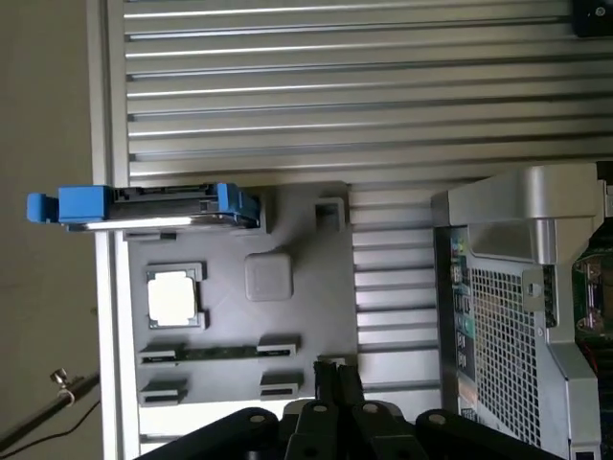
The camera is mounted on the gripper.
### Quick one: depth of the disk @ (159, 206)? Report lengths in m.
0.218 meters or so.

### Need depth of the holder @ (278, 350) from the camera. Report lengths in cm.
Somewhere near 34.7 centimeters.

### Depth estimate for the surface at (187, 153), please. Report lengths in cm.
37.5 centimeters, roughly.

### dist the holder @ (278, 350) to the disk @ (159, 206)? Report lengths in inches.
7.4 inches

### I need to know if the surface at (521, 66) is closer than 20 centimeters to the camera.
no

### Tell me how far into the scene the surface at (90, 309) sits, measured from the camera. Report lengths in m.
The depth is 1.217 meters.

